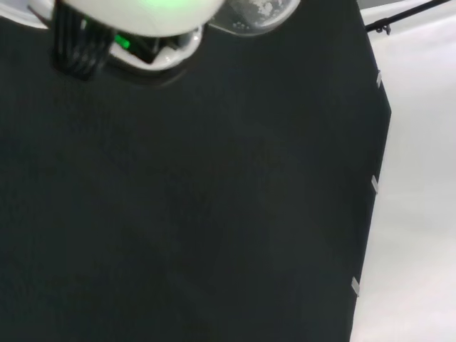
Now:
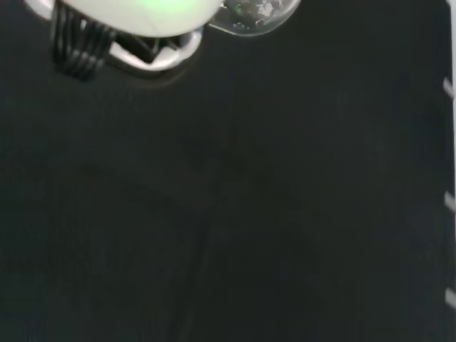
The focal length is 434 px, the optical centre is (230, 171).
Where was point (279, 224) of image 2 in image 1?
[226, 278]
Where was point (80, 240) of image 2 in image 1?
[63, 258]
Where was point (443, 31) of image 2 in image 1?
[380, 136]
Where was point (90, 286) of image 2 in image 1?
[61, 305]
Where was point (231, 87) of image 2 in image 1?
[217, 144]
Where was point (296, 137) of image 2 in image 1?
[256, 201]
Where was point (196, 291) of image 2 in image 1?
[146, 327]
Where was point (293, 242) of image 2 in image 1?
[233, 297]
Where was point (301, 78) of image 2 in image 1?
[271, 149]
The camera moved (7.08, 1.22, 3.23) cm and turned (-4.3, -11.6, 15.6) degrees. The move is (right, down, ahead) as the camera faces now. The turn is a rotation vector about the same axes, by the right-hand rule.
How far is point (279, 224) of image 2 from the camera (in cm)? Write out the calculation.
In image 1: (226, 278)
Lens distortion: small
Without the rotation = (226, 278) rotated by (4.3, 11.6, -15.6) degrees = (338, 232)
Disparity in x = 338 - 279 = 59 px
Pixels from centre = 338 - 230 = 108 px
Depth = (focal length * move right - pixels from centre * move ahead) / disparity = (434 * 7.08 - 108 * 3.23) / 59 = (3072.72 - 348.84) / 59 = 2723.88 / 59 = 46.2 cm
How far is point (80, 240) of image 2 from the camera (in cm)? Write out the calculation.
In image 1: (63, 258)
Lens distortion: small
Without the rotation = (63, 258) rotated by (4.3, 11.6, -15.6) degrees = (181, 249)
Disparity in x = 181 - 80 = 101 px
Pixels from centre = 181 - 230 = -49 px
Depth = (focal length * move right - pixels from centre * move ahead) / disparity = (434 * 7.08 - (-49) * 3.23) / 101 = (3072.72 - (-158.27)) / 101 = 3230.99 / 101 = 32.0 cm
